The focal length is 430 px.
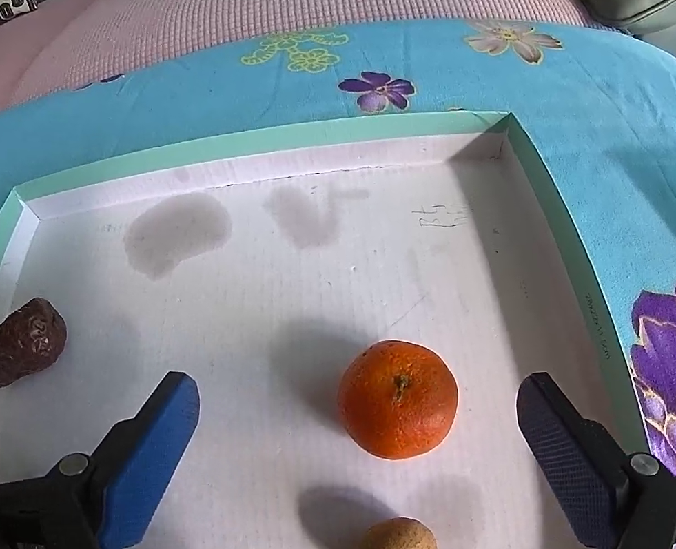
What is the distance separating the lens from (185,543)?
12.8cm

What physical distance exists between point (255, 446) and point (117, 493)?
0.09 metres

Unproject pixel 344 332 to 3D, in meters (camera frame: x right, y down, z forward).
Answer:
(0.002, 0.023, 0.168)

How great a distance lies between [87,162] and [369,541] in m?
0.28

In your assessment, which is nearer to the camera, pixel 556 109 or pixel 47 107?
pixel 556 109

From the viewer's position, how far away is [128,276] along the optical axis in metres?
0.19

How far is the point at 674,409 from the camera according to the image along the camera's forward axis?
0.13 m

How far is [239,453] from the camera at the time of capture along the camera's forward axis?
5.73 inches

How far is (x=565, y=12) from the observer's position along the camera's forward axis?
34.3 cm

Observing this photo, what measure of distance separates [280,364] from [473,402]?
0.248ft

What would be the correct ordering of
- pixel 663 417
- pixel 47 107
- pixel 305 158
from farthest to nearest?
1. pixel 47 107
2. pixel 305 158
3. pixel 663 417

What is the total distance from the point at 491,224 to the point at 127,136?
240mm

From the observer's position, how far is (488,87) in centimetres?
24.6

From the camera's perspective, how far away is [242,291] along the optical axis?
18.2 centimetres

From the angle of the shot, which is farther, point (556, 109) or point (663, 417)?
point (556, 109)

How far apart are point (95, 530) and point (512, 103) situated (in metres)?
0.28

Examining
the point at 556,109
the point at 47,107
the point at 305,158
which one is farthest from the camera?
the point at 47,107

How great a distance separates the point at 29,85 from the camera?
0.37m

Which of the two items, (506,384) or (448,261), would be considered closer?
(506,384)

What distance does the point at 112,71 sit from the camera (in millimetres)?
350

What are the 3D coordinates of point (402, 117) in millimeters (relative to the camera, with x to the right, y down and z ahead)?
(30, -75, 191)

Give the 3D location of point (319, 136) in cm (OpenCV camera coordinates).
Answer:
(-0.9, -6.7, 19.8)

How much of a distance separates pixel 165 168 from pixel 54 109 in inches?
8.32
